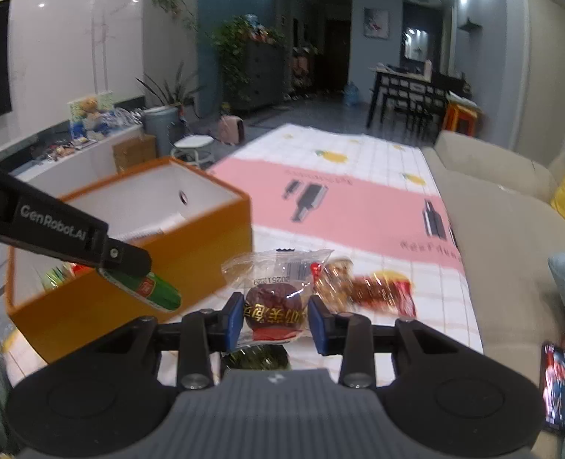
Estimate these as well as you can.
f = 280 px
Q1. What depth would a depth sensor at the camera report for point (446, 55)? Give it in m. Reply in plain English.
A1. Point (446, 55) has a depth from the camera of 3.33 meters.

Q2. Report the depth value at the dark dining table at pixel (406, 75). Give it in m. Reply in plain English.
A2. The distance from the camera to the dark dining table at pixel (406, 75) is 2.69 meters.

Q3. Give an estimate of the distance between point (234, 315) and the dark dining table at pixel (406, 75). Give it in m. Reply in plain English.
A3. Point (234, 315) and the dark dining table at pixel (406, 75) are 3.52 meters apart.

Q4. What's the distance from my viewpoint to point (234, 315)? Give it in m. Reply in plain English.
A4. The distance between the lens and point (234, 315) is 0.11 meters.

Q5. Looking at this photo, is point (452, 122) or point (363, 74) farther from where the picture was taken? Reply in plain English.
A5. Seen from the camera, of point (452, 122) and point (363, 74) the further one is point (363, 74).

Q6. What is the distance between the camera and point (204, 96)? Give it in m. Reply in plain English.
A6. The image puts point (204, 96) at a depth of 2.68 meters.

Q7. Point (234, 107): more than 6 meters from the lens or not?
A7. nope

